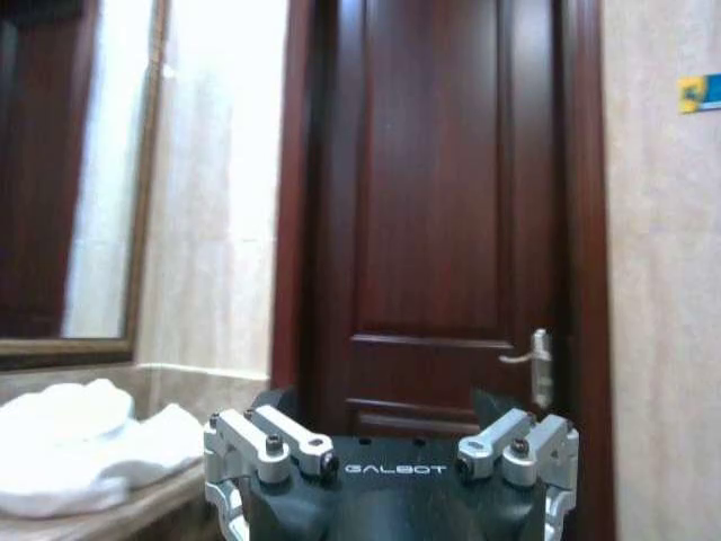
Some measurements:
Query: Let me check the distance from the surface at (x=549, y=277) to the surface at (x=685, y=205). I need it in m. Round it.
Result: 0.30
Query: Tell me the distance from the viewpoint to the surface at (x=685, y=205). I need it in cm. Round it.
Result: 81
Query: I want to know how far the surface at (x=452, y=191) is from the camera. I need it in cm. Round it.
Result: 102
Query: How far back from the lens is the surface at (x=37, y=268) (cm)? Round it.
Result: 123
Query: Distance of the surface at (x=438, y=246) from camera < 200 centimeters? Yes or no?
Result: yes
